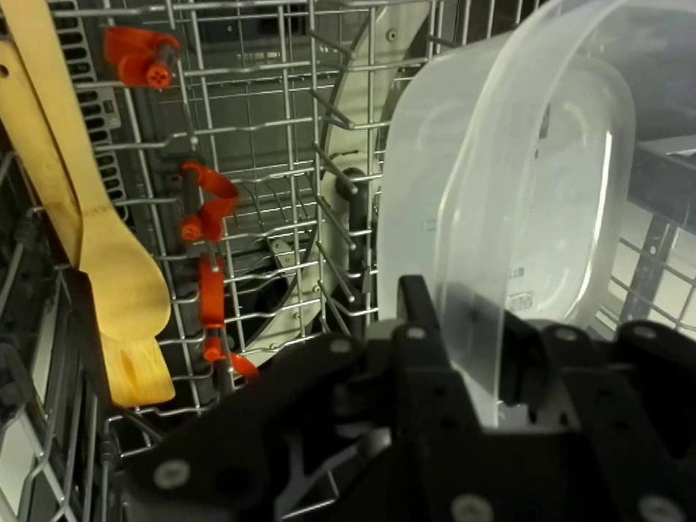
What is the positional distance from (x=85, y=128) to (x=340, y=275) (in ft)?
0.759

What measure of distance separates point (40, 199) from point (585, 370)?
1.184ft

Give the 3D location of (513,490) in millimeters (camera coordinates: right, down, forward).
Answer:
(24, 34, 78)

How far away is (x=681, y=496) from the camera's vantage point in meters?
0.072

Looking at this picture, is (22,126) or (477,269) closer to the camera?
(477,269)

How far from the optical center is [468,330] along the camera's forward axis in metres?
0.145

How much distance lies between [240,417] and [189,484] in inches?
0.66

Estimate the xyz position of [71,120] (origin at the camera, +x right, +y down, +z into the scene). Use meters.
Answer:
(-0.172, -0.087, 0.329)

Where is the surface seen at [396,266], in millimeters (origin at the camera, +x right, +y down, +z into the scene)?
(19, 2, 202)

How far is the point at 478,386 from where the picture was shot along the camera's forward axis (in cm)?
13.9

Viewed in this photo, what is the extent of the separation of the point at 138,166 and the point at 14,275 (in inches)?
4.06

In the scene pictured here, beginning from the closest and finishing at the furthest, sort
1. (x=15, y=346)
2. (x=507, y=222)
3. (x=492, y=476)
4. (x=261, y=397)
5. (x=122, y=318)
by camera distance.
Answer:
1. (x=492, y=476)
2. (x=261, y=397)
3. (x=507, y=222)
4. (x=15, y=346)
5. (x=122, y=318)

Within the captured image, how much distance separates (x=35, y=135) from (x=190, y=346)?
7.79 inches

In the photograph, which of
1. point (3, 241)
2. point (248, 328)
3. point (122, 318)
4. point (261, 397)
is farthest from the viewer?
point (248, 328)

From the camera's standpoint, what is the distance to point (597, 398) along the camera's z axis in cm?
9.7

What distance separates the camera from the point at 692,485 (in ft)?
0.246

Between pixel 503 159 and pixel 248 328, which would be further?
pixel 248 328

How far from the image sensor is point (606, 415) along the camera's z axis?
0.303 feet

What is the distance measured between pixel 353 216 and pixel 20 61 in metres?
0.250

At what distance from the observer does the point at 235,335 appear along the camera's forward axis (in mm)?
489

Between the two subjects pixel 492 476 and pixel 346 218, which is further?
pixel 346 218

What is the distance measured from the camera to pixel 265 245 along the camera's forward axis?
1.527 ft

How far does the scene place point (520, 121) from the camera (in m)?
0.136
